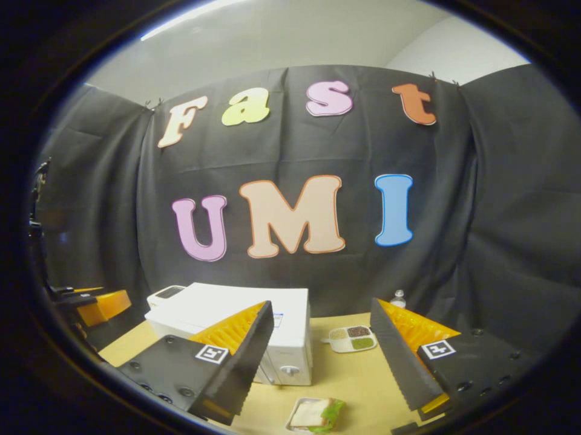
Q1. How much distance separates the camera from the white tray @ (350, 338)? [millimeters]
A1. 541mm.

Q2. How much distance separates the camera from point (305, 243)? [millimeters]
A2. 710mm.

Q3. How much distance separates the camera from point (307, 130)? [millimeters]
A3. 684mm.

